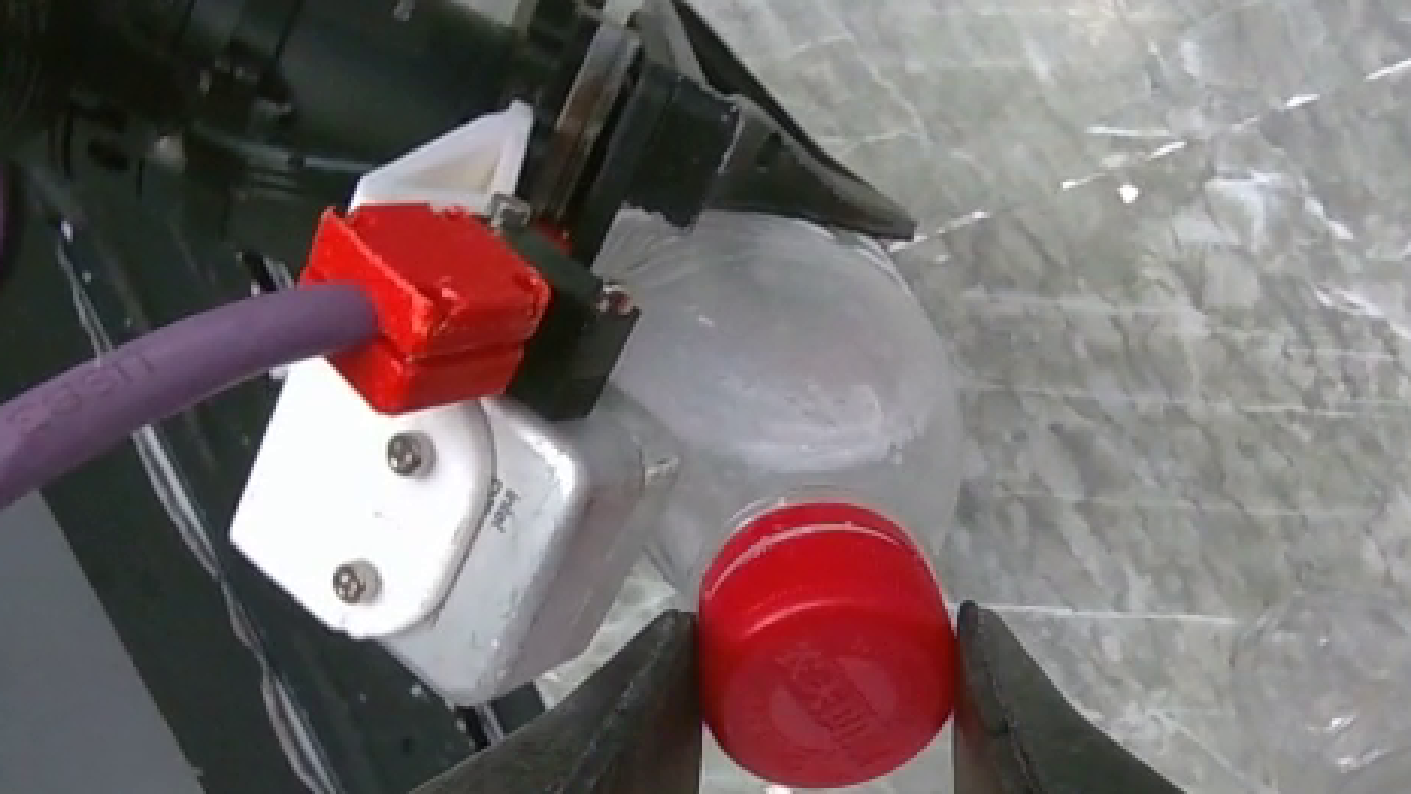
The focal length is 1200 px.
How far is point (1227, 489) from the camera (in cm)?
38.9
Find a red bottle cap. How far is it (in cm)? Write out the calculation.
Location: (825, 643)
Endpoints: (821, 502), (832, 787)
Apparent size = sqrt((832 - 821)^2 + (787 - 502)^2) = 285 px
Actual size ≈ 3.5 cm
Depth = focal length * actual size / apparent size = 1200 * 3.5 / 285 = 14.7 cm
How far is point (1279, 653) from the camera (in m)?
0.401
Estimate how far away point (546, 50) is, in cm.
18.6
